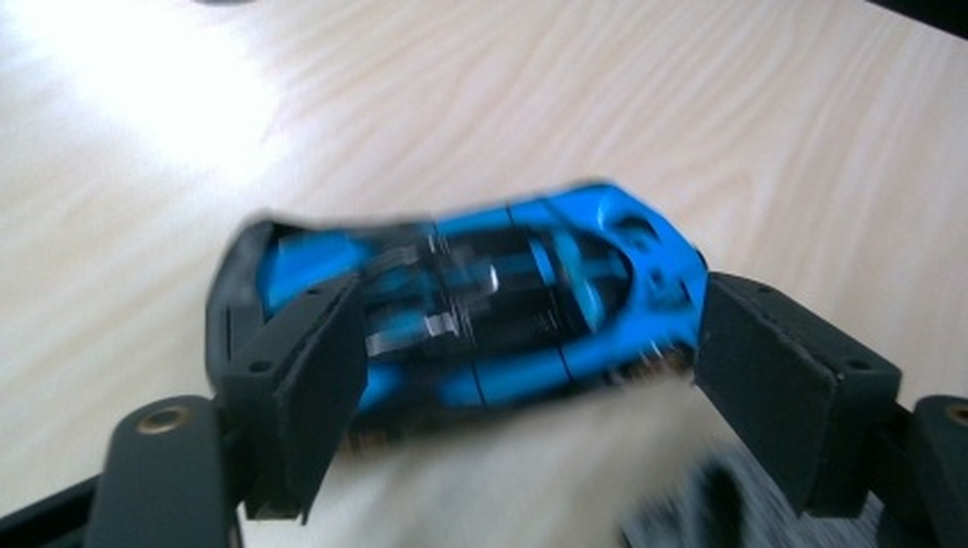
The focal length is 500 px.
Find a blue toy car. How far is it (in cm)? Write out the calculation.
Position in the image: (533, 291)
Opposite edges: (446, 219), (468, 407)
Size in pixels = √((468 − 446)² + (407 − 219)²) = 189 px
True size ≈ 5.7 cm
Depth = focal length × true size / size in pixels = 500 × 5.7 / 189 = 15.1 cm
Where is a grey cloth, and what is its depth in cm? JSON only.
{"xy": [731, 512], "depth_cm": 13.9}
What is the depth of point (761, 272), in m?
0.187
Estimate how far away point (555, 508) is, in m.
0.140
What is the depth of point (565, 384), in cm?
14.1
